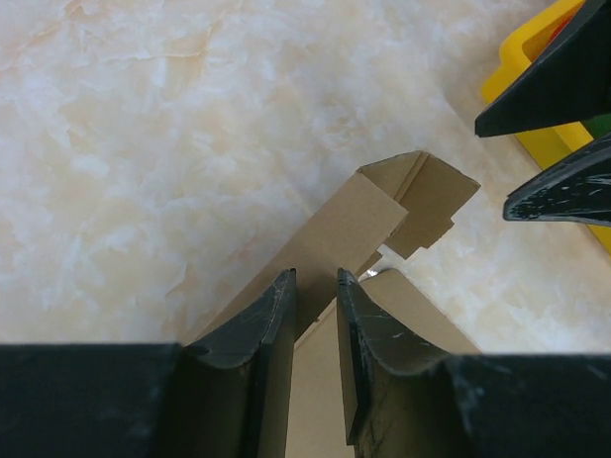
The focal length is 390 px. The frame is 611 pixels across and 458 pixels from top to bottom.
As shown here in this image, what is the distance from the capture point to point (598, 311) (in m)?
0.321

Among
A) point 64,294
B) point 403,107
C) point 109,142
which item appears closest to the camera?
point 64,294

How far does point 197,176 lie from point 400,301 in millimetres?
179

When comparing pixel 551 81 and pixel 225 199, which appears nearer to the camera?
pixel 551 81

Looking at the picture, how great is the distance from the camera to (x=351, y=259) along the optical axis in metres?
0.155

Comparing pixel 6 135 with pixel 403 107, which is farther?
pixel 403 107

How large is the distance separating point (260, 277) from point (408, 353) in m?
0.090

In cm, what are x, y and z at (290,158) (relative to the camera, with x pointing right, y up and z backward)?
(-1.1, 5.5, -30.2)

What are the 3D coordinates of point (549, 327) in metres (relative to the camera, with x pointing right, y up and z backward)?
(0.200, -0.081, -0.311)

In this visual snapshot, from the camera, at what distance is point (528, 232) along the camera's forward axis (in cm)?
32.4

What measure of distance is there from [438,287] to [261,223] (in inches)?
5.76

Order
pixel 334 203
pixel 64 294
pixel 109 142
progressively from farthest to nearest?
pixel 109 142, pixel 64 294, pixel 334 203

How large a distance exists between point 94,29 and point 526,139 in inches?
14.25

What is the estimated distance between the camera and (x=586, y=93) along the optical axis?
203 mm

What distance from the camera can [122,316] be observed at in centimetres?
26.2

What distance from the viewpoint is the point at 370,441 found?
6.5 cm

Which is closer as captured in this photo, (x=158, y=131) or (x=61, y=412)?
(x=61, y=412)

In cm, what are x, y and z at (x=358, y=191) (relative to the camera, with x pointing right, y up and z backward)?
(2.3, 1.6, -16.6)

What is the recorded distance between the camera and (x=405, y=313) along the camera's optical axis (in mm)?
293

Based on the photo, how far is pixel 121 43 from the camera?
0.298 metres

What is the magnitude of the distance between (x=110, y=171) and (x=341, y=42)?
0.214m

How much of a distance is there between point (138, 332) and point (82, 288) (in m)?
0.048

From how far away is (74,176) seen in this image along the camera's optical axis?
274mm
